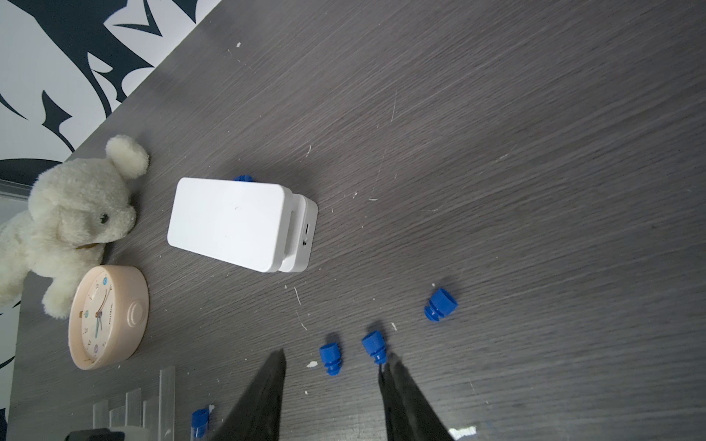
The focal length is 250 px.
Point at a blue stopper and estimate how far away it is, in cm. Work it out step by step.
Location: (442, 304)
Opposite edges: (428, 318), (451, 295)
Size in pixels = sqrt((451 - 428)^2 + (318 - 295)^2) = 33 px
Real size ≈ 2.3 cm
Distance from the camera = focal length * real size / size in pixels = 250 * 2.3 / 33 = 17.4 cm
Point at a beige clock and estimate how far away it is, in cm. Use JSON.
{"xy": [111, 300], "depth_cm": 31.8}
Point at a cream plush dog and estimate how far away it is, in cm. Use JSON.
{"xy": [79, 215], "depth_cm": 31.1}
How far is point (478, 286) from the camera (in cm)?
17.4
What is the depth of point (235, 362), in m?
0.264
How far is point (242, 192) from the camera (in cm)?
21.6
